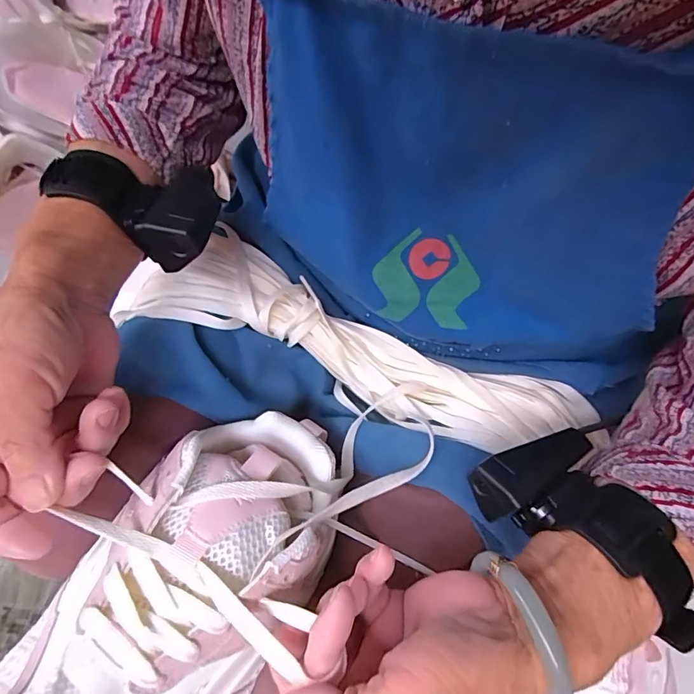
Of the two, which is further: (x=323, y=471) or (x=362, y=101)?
(x=323, y=471)

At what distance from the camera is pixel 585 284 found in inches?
9.83

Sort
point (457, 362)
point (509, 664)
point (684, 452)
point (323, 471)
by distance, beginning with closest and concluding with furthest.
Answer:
1. point (509, 664)
2. point (684, 452)
3. point (323, 471)
4. point (457, 362)

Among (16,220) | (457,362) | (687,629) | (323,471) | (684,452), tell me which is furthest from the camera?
(16,220)

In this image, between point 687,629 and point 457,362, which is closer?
point 687,629

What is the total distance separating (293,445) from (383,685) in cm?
14.2

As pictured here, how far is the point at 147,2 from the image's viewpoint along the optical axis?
26.7 cm

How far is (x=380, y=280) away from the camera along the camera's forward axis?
290 mm

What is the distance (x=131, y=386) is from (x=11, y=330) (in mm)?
87

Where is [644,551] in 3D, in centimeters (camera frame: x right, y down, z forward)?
(13.1, 9.0, 20.5)

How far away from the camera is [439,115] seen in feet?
0.674

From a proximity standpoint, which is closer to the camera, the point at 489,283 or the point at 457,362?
the point at 489,283

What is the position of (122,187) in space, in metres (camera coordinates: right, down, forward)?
(-0.129, -0.092, 0.268)

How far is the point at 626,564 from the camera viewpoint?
0.662 ft

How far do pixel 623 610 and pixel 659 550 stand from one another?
0.034 meters

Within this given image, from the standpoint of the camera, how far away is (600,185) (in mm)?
201

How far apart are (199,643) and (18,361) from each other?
0.144 meters

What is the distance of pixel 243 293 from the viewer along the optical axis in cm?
32.4

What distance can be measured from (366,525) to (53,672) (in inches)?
6.59

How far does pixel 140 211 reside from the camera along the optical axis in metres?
0.269

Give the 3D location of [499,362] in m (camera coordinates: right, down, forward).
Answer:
(0.110, 0.011, 0.335)

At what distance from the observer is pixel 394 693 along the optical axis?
0.548 ft

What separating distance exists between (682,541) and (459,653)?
0.117 metres
